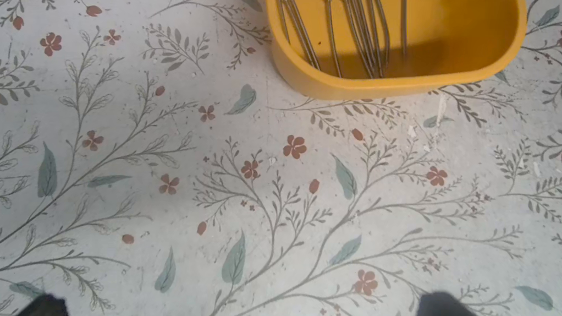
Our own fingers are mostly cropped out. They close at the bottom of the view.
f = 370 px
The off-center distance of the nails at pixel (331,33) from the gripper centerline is 0.073 metres to the right.
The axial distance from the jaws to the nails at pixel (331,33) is 0.219 metres.
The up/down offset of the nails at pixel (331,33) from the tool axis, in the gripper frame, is 0.003 metres up.
